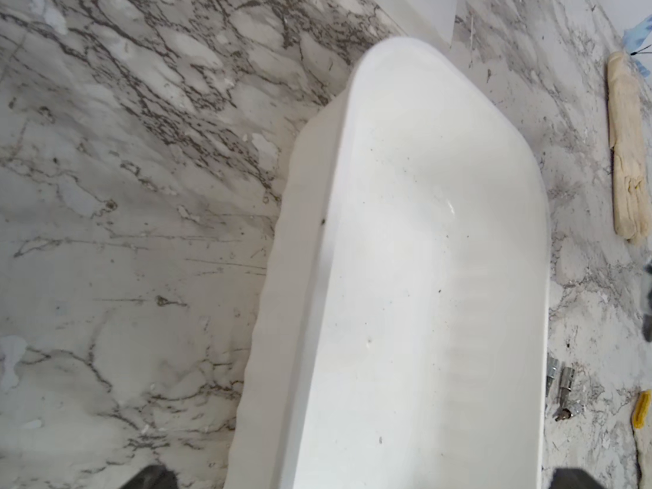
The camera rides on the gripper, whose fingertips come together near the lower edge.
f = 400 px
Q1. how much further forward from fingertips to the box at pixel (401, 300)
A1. 0.147 m

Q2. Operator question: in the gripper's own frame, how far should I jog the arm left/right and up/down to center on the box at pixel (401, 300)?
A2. right by 0.026 m, down by 0.043 m

